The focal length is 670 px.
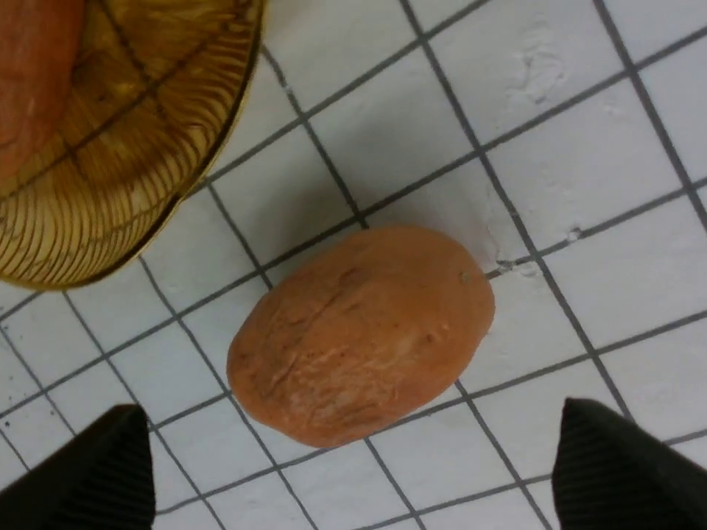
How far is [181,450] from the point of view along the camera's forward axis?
30.9 centimetres

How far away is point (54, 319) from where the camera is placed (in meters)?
0.305

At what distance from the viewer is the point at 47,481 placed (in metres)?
0.087

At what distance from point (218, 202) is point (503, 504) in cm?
16.2

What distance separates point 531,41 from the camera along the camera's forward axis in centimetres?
20.4

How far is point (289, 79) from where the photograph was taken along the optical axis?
23.1 centimetres

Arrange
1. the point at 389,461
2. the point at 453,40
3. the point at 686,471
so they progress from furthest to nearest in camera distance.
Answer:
the point at 389,461
the point at 453,40
the point at 686,471

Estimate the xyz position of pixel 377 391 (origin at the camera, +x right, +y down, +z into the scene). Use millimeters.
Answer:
(7, 36, 191)

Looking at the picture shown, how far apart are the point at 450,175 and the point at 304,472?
14.7 cm

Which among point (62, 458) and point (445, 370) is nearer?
point (62, 458)

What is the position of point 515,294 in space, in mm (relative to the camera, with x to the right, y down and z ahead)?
(55, 10, 230)

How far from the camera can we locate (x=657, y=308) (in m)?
0.218

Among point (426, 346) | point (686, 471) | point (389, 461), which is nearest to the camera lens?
point (686, 471)

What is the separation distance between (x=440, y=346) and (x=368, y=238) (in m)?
0.040

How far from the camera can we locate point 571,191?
0.700 feet

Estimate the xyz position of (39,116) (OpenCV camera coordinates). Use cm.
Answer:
(-11.0, -5.2, 23.1)

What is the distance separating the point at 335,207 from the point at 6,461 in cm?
24.8

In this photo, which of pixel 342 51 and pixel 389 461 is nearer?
pixel 342 51

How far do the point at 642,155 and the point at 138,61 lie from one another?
0.176 m

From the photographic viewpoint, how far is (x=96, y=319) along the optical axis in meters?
0.297

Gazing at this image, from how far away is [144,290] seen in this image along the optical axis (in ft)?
0.927

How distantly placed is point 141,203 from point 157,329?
0.211 ft
